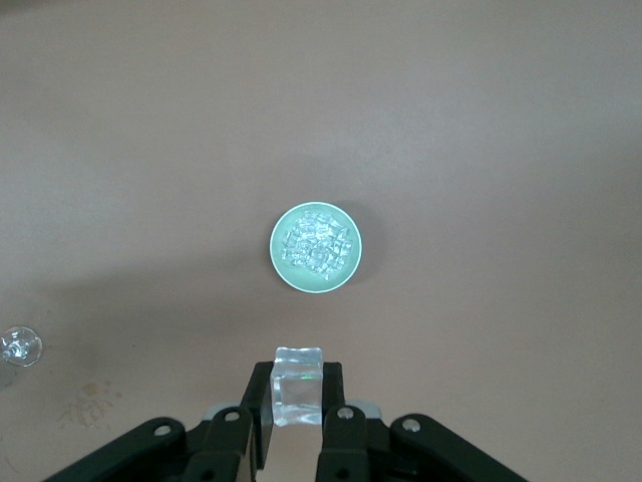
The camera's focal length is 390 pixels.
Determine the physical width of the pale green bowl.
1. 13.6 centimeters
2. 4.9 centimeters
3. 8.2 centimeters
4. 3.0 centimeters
1
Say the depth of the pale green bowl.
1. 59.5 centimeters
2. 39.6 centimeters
1
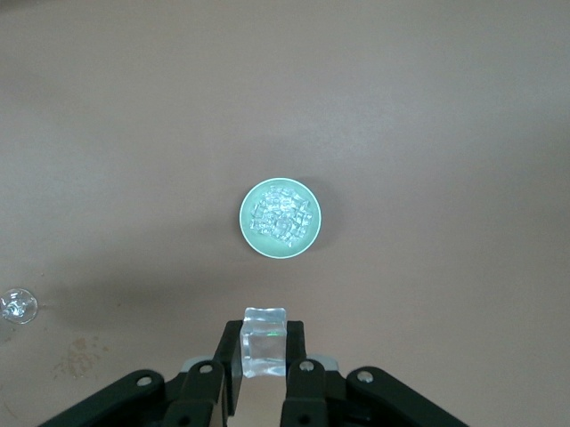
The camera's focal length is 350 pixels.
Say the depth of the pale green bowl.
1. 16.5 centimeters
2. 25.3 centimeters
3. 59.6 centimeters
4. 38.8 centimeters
3
